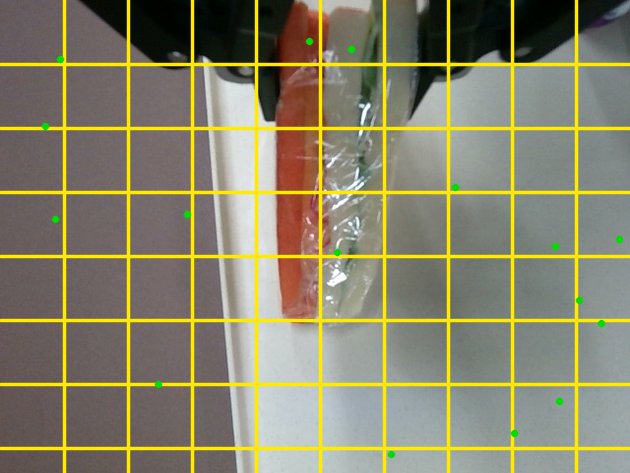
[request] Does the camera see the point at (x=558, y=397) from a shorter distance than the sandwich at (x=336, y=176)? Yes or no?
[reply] No
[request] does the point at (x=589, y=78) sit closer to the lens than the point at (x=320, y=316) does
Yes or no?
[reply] No
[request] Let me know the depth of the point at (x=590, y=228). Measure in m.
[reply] ~0.207 meters
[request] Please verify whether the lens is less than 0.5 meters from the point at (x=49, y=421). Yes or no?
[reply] Yes
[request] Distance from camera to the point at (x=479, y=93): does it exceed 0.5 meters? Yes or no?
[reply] No
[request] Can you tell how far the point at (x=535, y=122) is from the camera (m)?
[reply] ~0.219 meters
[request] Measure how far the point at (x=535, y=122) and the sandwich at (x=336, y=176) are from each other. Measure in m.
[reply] ~0.151 meters
